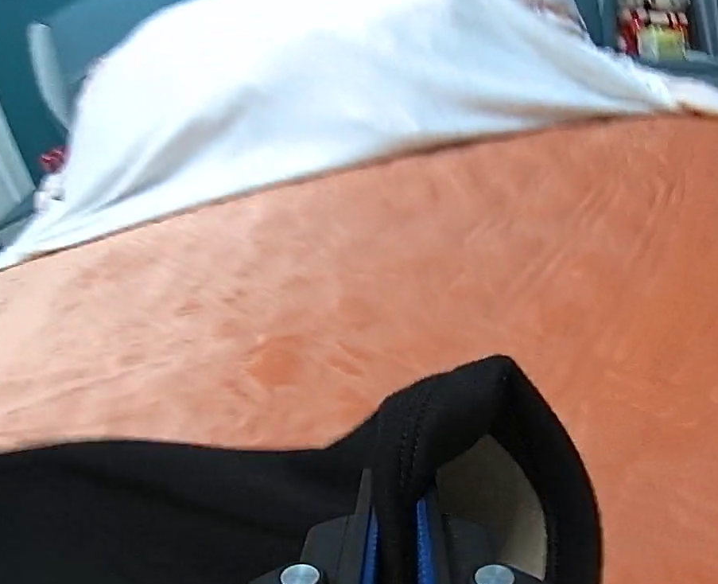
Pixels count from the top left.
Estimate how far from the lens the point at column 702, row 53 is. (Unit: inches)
Around 47.8 in
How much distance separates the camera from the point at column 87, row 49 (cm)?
Around 133.2 cm
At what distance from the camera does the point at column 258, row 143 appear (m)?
Around 0.810 m
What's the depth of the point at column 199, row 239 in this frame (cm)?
Around 71.5 cm
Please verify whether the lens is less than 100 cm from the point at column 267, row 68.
Yes
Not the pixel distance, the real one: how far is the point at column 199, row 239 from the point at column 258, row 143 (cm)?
Around 21.0 cm
